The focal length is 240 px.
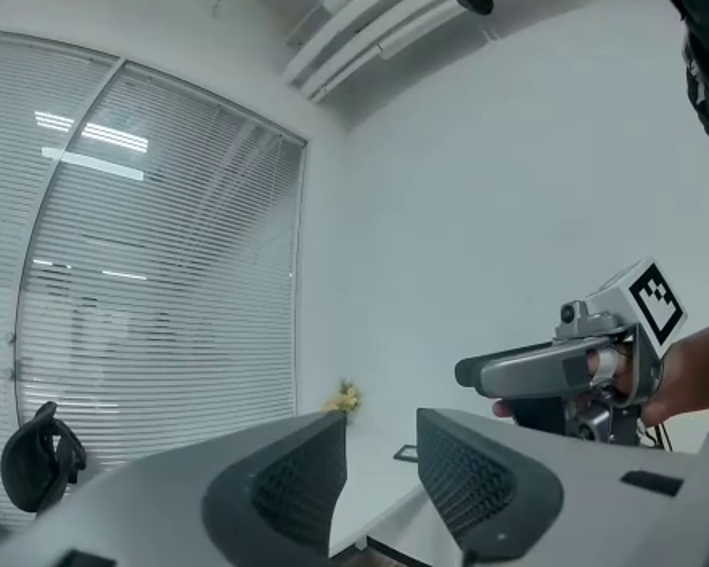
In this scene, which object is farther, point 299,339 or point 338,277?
point 338,277

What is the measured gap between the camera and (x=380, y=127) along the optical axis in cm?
140.8

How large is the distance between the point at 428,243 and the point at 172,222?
108.7 cm

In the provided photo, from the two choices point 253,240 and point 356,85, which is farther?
point 356,85

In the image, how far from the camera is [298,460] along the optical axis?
76 mm

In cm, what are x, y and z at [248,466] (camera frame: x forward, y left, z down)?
(5.9, 3.3, 5.3)

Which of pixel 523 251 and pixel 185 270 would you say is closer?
pixel 523 251

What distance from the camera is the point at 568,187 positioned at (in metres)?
0.66

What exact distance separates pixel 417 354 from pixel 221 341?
0.82 meters

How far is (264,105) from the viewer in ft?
4.00

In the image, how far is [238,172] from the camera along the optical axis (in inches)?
43.74

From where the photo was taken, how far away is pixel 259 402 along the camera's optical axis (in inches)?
38.80

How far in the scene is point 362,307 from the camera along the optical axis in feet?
4.12

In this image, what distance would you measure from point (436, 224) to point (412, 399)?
79.6 cm

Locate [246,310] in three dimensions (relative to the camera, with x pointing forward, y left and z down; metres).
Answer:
(1.041, 0.475, 0.117)

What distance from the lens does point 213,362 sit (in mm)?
902

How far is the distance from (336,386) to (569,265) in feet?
3.88

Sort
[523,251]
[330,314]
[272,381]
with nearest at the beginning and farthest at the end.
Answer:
[523,251], [272,381], [330,314]

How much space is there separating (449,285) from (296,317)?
2.365 feet

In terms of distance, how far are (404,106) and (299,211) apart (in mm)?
918

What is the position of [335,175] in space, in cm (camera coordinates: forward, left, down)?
(150.8, 13.5, -69.4)

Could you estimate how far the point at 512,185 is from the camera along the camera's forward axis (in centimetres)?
81.6

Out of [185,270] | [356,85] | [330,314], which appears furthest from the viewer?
[356,85]
